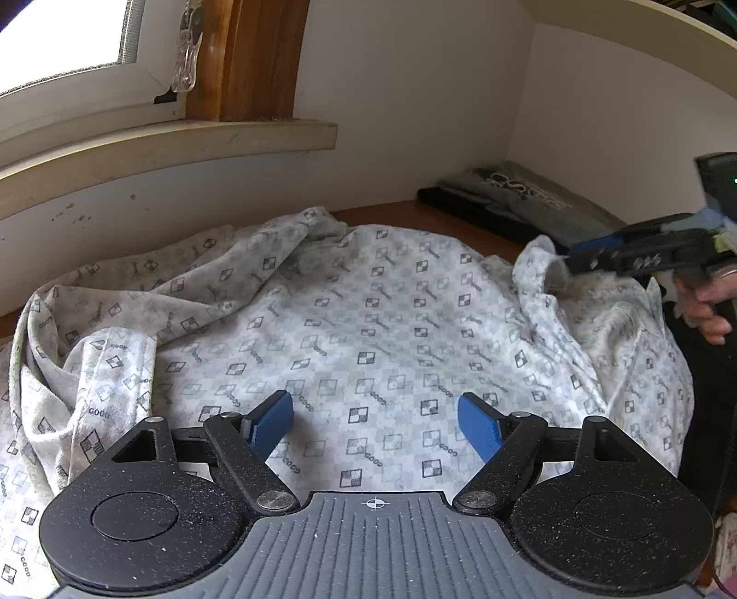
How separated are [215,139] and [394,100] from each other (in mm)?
253

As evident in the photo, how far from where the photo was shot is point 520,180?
0.57 metres

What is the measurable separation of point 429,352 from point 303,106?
269 millimetres

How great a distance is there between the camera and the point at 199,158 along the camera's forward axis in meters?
0.22

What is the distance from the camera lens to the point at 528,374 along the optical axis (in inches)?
7.56

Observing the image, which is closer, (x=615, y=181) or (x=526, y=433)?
(x=526, y=433)

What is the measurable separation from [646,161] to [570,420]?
681mm

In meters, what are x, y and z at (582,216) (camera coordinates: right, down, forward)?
(0.340, -0.163, 0.482)

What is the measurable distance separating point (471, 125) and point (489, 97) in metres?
0.08

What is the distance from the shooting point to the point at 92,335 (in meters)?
0.14

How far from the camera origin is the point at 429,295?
0.834 ft

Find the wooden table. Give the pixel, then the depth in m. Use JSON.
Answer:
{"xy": [415, 214], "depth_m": 0.458}

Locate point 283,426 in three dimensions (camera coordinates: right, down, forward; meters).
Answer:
(-0.038, 0.045, 0.132)

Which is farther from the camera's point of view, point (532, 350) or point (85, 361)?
point (532, 350)

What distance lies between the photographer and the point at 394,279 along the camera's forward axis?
10.26 inches

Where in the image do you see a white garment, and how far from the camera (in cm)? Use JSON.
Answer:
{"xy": [369, 323], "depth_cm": 21.6}

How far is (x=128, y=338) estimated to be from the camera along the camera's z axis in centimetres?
15.4

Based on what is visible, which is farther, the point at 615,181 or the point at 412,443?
the point at 615,181

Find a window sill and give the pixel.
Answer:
[161,147]

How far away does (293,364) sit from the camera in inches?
7.01
